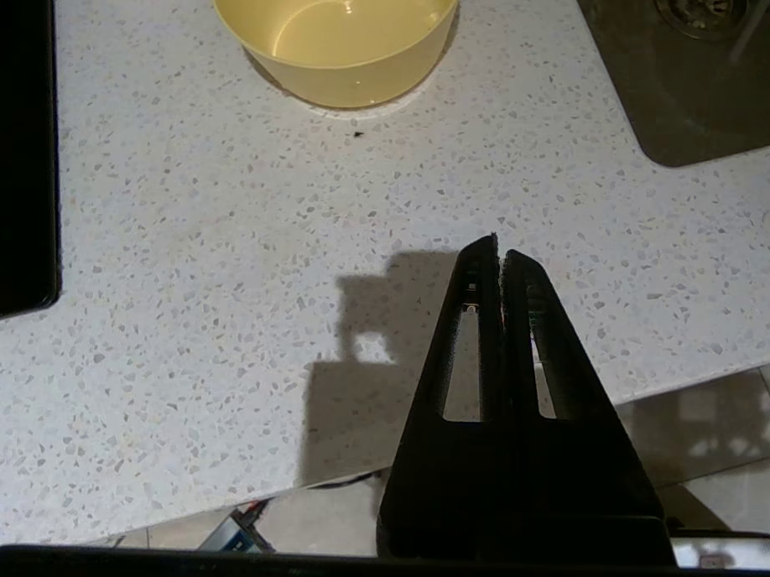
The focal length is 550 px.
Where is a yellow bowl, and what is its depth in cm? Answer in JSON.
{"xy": [342, 33], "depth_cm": 29.6}
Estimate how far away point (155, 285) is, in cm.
25.6
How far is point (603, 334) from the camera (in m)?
0.242
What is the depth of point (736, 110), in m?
0.273
